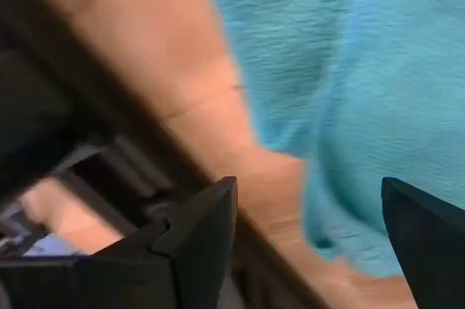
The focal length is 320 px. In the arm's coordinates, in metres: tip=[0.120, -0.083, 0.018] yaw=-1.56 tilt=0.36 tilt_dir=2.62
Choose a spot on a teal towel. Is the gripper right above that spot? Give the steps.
Teal towel: at (414, 53)
Where the gripper would land: (316, 149)
Gap right in the picture ≈ 0.026 m
Gap up in the picture ≈ 0.044 m
Picture right, in the arm's axes = (cos(yaw), sin(yaw)) = (cos(-1.56), sin(-1.56)) = (0.011, -1.000)
Picture up, in the arm's axes = (-sin(yaw), cos(yaw)) = (1.000, 0.011)
Move = gap right × picture right + gap up × picture up = 0.026 × (0.011, -1.000) + 0.044 × (1.000, 0.011) = (0.044, -0.026) m
New position = tip + move = (0.120, -0.083) + (0.044, -0.026) = (0.164, -0.109) m
Distance to move = √(0.044² + (-0.026)²) = 0.051 m
Lined up (within 0.02 m)? 0.051 ≥ 0.02, so no
